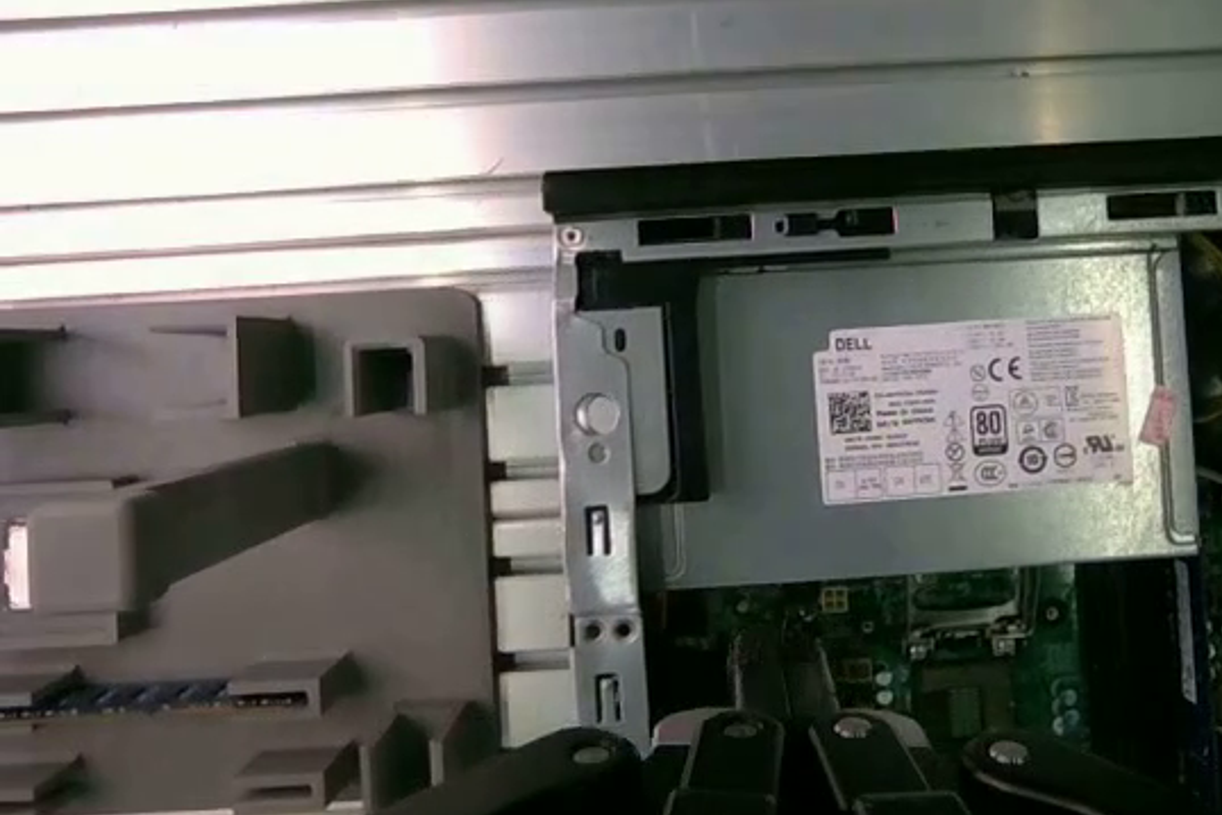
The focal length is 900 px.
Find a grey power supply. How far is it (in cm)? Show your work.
Position in the image: (955, 416)
Edge pixels: (901, 263), (922, 571)
Apparent size = √((922 − 901)² + (571 − 263)²) = 309 px
True size ≈ 7.6 cm
Distance from the camera = focal length × true size ÷ apparent size = 900 × 7.6 ÷ 309 = 22.1 cm
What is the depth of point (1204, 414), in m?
0.322
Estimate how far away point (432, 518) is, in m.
0.372
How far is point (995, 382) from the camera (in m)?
0.222
